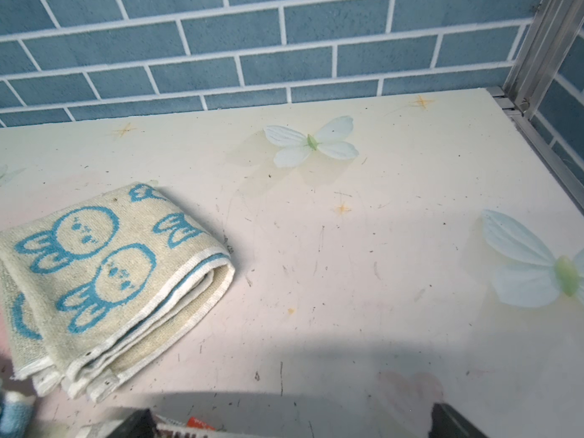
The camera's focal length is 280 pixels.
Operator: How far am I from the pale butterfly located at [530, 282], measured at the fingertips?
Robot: The Euclidean distance from the gripper fingertips to the pale butterfly located at [530, 282] is 19.7 centimeters.
